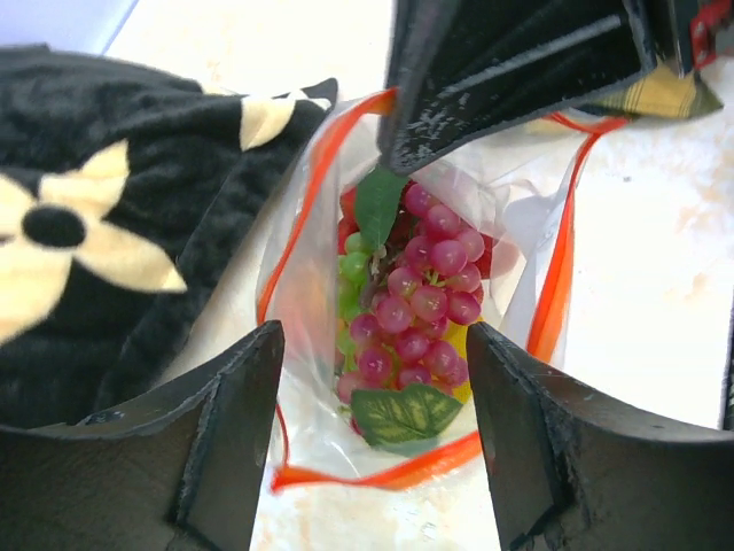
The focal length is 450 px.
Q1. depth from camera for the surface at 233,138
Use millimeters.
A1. 357 millimeters from the camera.

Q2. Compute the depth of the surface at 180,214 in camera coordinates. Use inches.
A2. Maybe 13.2 inches.

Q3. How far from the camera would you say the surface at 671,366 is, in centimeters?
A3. Around 31.6 centimeters.

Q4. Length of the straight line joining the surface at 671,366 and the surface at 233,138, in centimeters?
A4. Somewhere around 37.1 centimeters.

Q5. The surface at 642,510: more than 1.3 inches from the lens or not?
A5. yes

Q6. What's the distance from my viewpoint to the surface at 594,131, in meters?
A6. About 0.390 meters.

